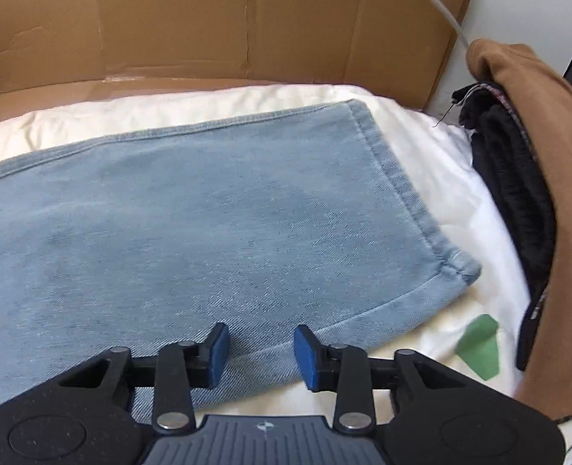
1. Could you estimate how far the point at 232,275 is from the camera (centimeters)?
About 18cm
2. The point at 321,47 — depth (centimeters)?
About 31cm
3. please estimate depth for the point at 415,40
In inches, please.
About 11in
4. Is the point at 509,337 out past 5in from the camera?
Yes
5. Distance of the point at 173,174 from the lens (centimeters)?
About 22cm
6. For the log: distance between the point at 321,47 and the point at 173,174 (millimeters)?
About 234mm
